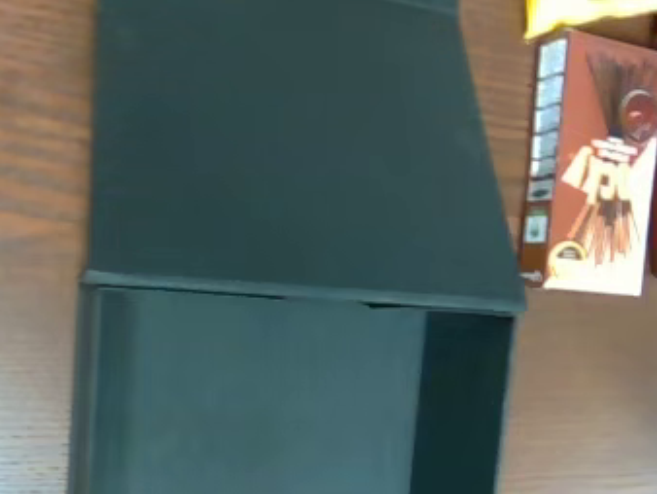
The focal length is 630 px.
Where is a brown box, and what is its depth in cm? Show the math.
Pixel: (597, 74)
Edge pixels: (579, 289), (604, 40)
Apparent span = √((604 - 579)² + (289 - 40)²) = 250 px
Physical span ≈ 14.6 cm
Distance = focal length · physical span / apparent span = 630 · 14.6 / 250 = 36.8 cm
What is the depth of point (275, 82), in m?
0.297
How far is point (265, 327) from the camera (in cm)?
34.5
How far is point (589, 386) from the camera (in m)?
0.415
